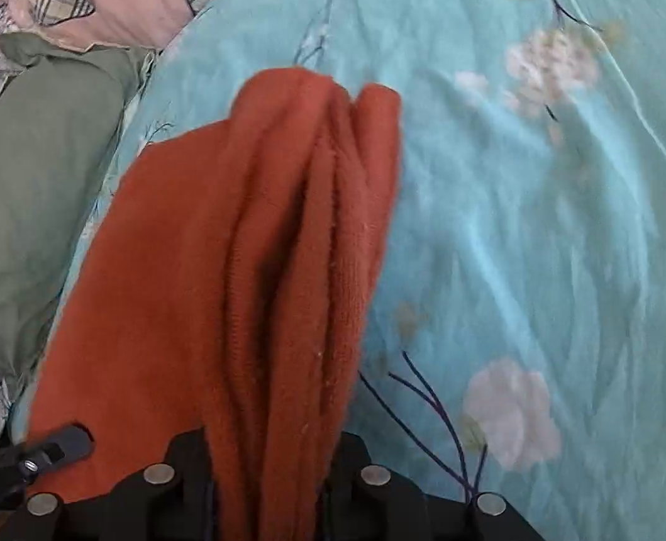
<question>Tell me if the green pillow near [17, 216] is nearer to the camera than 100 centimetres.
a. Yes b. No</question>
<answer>a. Yes</answer>
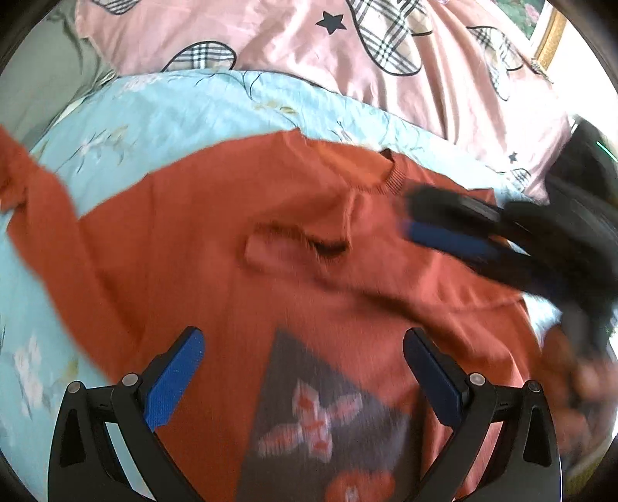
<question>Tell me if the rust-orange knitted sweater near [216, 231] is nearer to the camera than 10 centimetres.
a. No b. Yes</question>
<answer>a. No</answer>
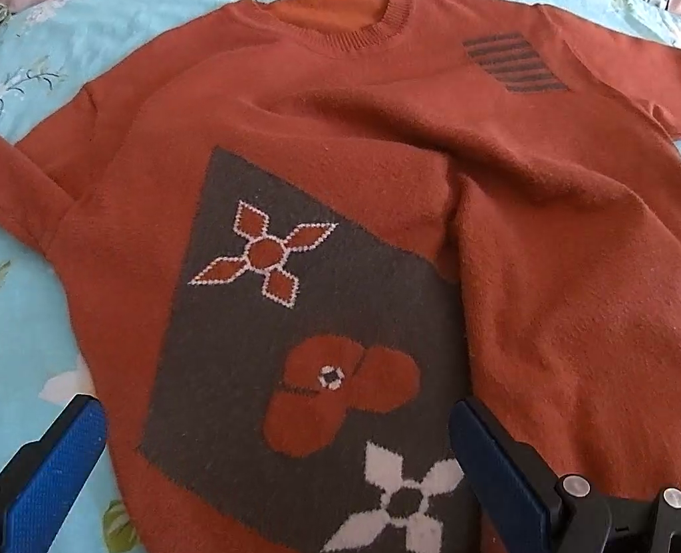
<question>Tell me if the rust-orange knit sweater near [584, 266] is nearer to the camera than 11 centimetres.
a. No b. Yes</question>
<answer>a. No</answer>
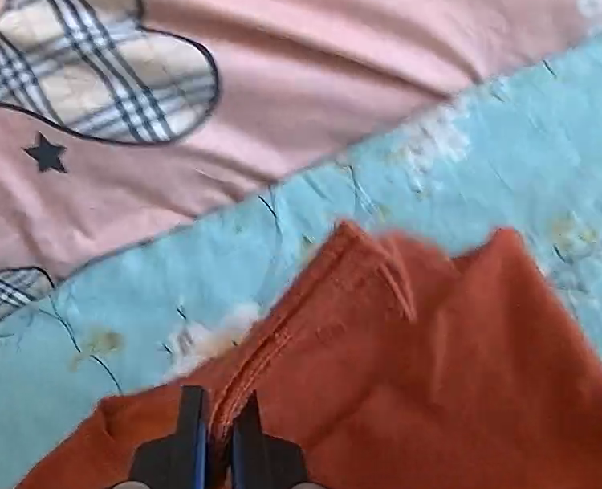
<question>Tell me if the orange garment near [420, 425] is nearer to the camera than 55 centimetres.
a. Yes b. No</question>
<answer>a. Yes</answer>
